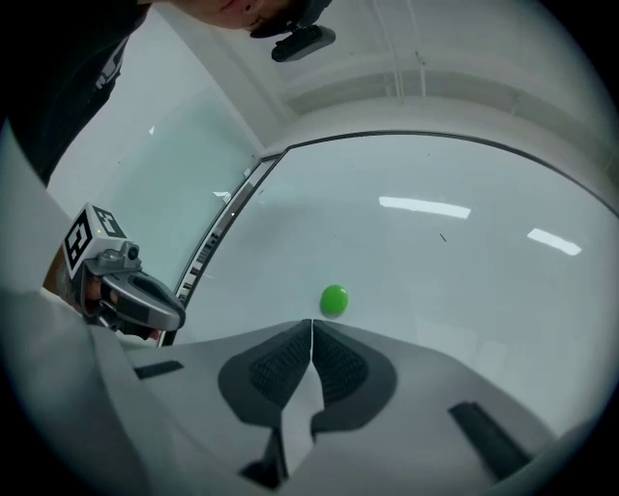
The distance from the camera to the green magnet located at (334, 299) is 15.4cm.
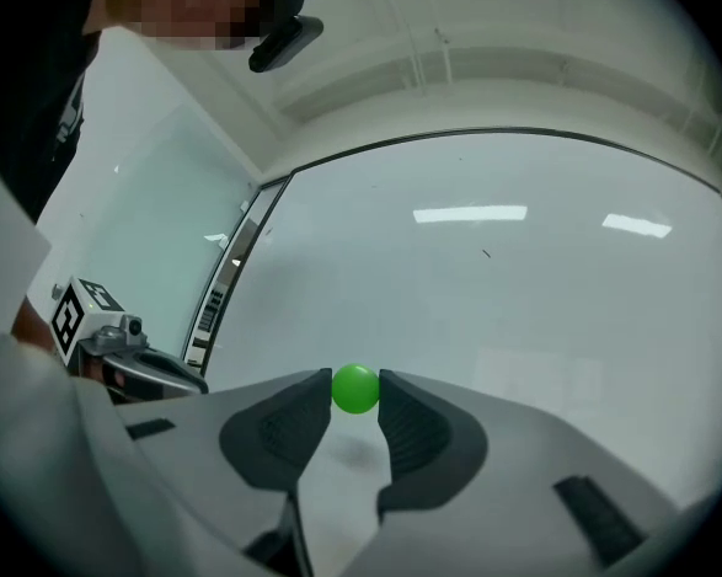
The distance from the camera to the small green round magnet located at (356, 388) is 9.7cm.
